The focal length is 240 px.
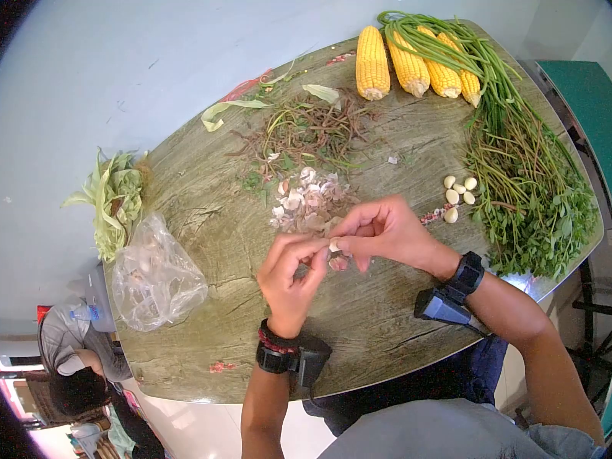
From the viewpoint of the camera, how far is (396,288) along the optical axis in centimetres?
29.4

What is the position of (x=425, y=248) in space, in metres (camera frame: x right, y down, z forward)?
(0.131, 0.022, 0.234)

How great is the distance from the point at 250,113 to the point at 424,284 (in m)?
0.417

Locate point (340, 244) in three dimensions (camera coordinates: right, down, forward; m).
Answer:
(0.038, 0.017, 0.254)

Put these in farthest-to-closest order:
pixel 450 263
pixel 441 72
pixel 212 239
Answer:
pixel 212 239
pixel 441 72
pixel 450 263

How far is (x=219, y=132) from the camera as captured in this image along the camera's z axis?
424 millimetres

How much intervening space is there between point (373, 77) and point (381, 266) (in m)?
0.276

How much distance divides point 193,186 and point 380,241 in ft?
1.191

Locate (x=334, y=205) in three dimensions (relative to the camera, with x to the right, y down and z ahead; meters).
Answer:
(0.040, -0.034, 0.331)

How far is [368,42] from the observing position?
298 millimetres

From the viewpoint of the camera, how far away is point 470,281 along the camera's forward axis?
0.218 m

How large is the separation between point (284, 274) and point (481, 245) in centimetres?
26.9

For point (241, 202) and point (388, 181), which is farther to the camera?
point (241, 202)

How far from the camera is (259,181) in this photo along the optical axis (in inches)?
14.72

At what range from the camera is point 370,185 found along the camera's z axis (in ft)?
1.049

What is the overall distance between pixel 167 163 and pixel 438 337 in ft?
2.026

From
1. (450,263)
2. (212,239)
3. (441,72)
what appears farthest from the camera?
(212,239)

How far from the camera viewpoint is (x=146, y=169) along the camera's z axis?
0.472 metres

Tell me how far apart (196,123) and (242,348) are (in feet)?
1.533

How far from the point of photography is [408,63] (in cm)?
27.3

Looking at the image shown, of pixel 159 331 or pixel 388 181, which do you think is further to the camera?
pixel 159 331

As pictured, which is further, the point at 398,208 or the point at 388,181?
the point at 388,181

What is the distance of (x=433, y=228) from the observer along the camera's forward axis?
0.942ft
